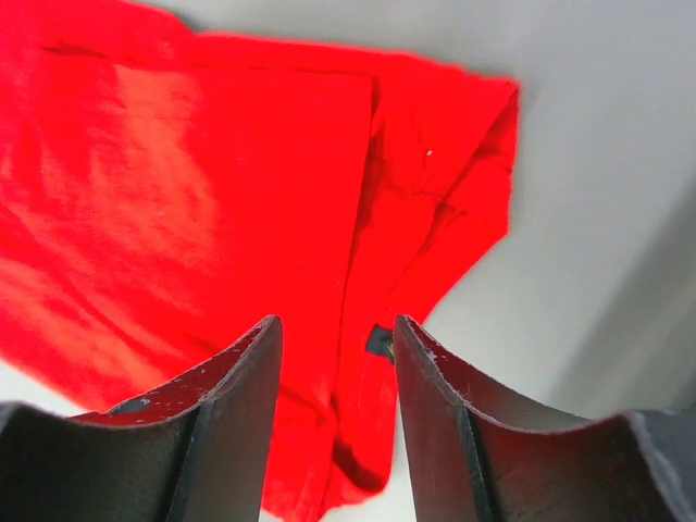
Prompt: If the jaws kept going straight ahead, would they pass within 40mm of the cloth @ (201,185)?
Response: No.

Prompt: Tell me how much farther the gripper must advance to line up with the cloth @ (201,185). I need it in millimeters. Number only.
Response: 74

